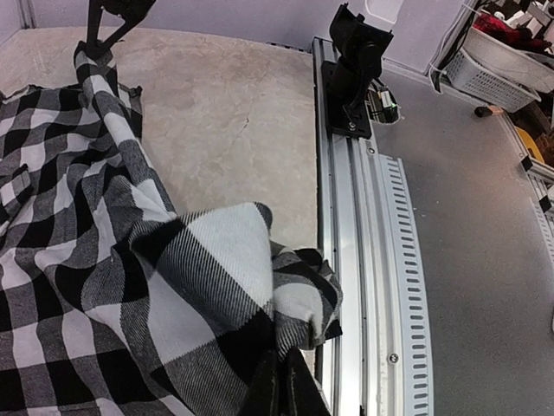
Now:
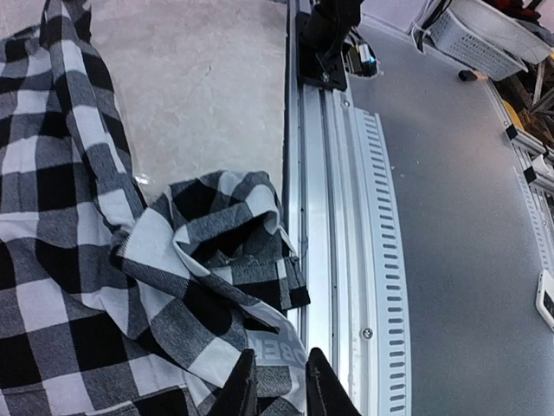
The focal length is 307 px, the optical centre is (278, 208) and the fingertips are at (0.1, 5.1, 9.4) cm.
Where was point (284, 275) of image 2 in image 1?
[320, 310]
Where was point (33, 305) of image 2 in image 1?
[72, 335]
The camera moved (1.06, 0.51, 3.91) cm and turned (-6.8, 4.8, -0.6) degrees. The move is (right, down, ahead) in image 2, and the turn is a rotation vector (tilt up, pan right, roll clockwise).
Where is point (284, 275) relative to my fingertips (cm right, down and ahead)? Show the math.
Match in image 1: (320, 310)
Lens distortion: small
With the camera's turn undone = (320, 310) rotated by (6.8, -4.8, 0.6) degrees = (292, 271)
Disparity in x = 292 − 284 = 8 px, too small to triangulate
Depth ≈ 25.1 cm
Right of the camera = (x − centre x) × depth ÷ focal length = (284 − 278) × 25.1 ÷ 307 = 0.5 cm
Down from the camera = (y − centre y) × depth ÷ focal length = (275 − 208) × 25.1 ÷ 307 = 5.5 cm
From the fingertips = (right, down, depth) − fingertips = (0.5, 5.5, 25.1) − (0.1, 5.1, 9.4) = (0.4, 0.4, 15.7) cm
Between the fingers? no
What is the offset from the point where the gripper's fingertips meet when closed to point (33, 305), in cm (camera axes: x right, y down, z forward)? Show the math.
Match in image 1: (72, 335)
Lens distortion: too large to triangulate
Depth ≈ 17.4 cm
Right of the camera ≈ -18.8 cm
Down from the camera ≈ 7.5 cm
From the fingertips = (right, down, depth) − fingertips = (-18.8, 7.5, 17.4) − (0.1, 5.1, 9.4) = (-18.9, 2.4, 8.0) cm
Between the fingers? no
